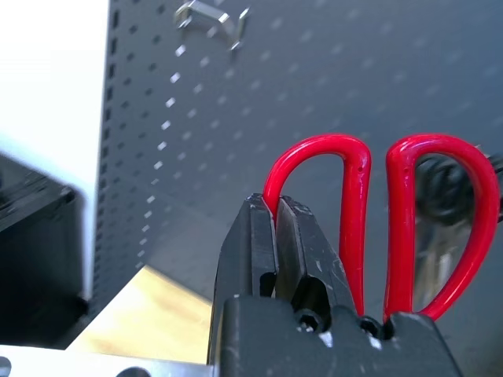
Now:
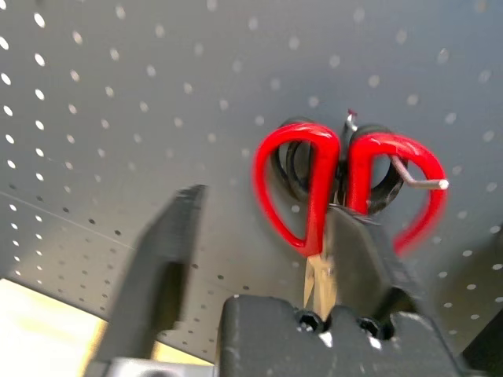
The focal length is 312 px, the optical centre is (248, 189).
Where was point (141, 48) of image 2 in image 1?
[312, 77]
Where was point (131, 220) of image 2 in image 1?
hidden
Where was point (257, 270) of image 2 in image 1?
[373, 263]
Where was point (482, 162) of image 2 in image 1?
out of view
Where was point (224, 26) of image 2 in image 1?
[385, 62]
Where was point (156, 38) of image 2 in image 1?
[326, 70]
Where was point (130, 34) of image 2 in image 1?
[306, 68]
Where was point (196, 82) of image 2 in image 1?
[352, 104]
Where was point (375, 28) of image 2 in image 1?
out of view
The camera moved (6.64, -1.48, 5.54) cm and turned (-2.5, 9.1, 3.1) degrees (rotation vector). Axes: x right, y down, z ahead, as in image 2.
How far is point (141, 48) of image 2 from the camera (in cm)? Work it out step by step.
Same point in image 1: (312, 77)
Lens distortion: small
Without the rotation = (312, 77) rotated by (2.5, -9.1, -3.1) degrees = (256, 62)
Disparity in x = 256 - 141 = 115 px
Pixels from centre = 256 - 248 = 8 px
Depth = (focal length * move right - pixels from centre * move ahead) / disparity = (312 * 6.64 - 8 * 5.54) / 115 = (2071.68 - 44.32) / 115 = 2027.36 / 115 = 17.6 cm
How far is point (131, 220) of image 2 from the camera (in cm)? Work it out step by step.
Same point in image 1: hidden, so can't triangulate
Depth by eye ≈ 24.8 cm
